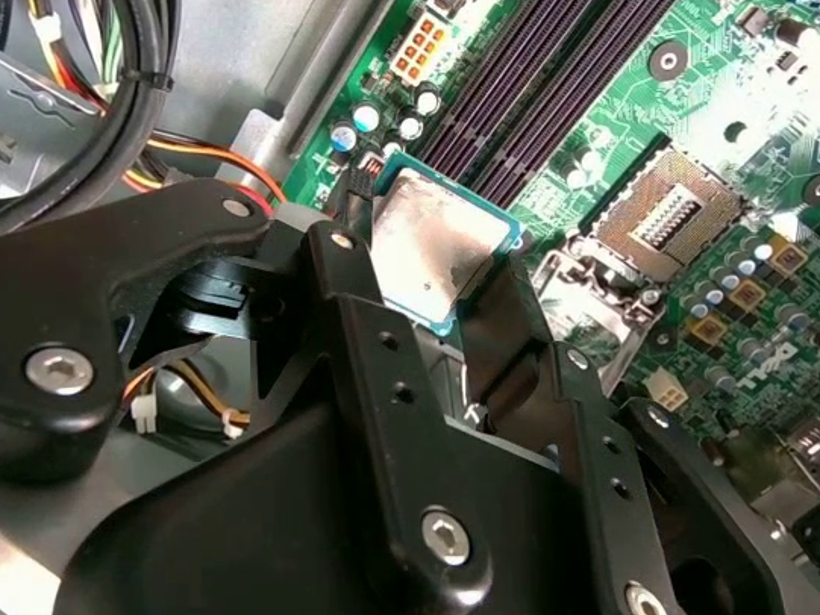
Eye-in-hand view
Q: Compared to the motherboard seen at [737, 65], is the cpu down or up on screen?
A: down
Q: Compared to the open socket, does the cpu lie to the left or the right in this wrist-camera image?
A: left
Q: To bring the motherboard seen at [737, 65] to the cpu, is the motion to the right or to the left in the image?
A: left
